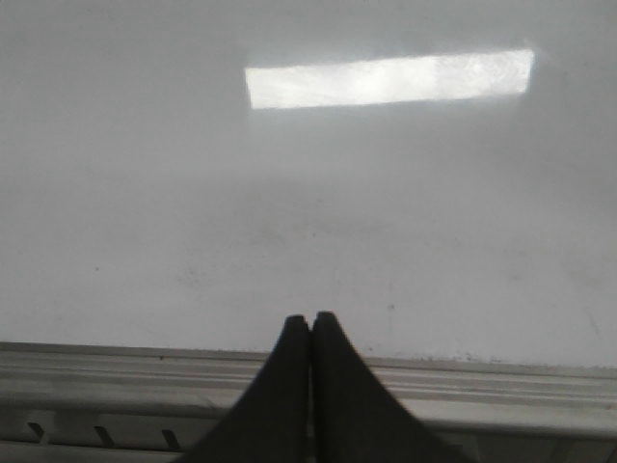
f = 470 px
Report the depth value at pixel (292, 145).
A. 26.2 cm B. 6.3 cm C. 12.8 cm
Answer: A
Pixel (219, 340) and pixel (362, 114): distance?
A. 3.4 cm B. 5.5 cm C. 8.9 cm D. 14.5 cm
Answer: D
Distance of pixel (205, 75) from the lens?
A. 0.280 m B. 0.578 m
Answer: A
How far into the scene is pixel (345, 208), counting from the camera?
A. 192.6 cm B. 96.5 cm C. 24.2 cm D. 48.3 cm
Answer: C
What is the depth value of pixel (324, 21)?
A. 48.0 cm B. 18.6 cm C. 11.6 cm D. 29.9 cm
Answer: D
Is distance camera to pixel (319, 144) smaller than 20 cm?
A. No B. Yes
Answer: A
